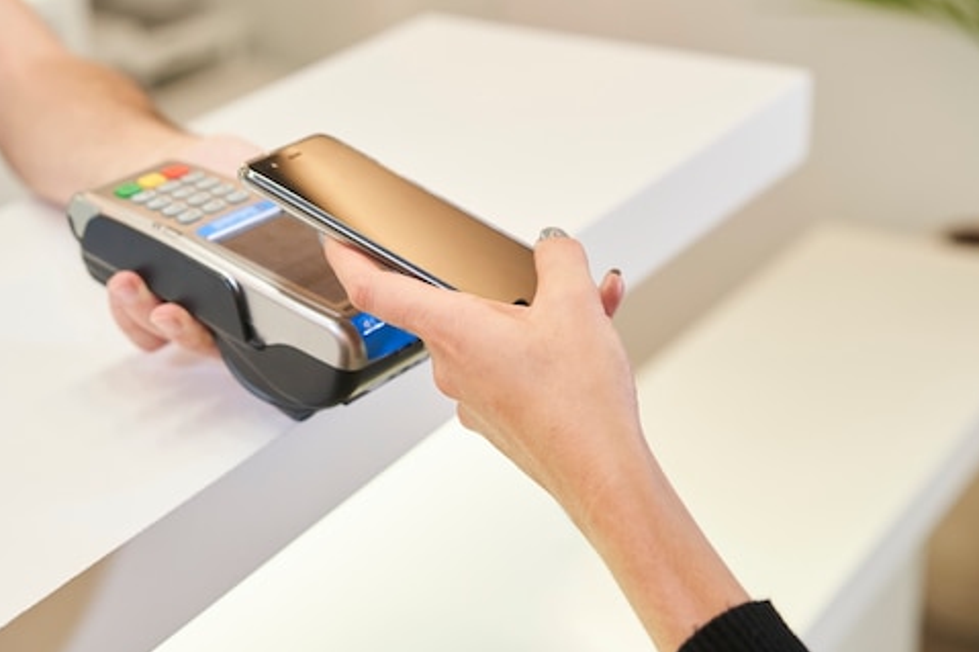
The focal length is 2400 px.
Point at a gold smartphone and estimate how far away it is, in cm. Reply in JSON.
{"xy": [393, 219], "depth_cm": 102.2}
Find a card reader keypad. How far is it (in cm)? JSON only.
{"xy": [182, 193], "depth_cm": 112.6}
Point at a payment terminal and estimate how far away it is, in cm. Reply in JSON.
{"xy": [244, 285], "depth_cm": 104.3}
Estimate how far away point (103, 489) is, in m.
1.013
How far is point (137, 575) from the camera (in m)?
1.004
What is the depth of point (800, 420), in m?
1.668
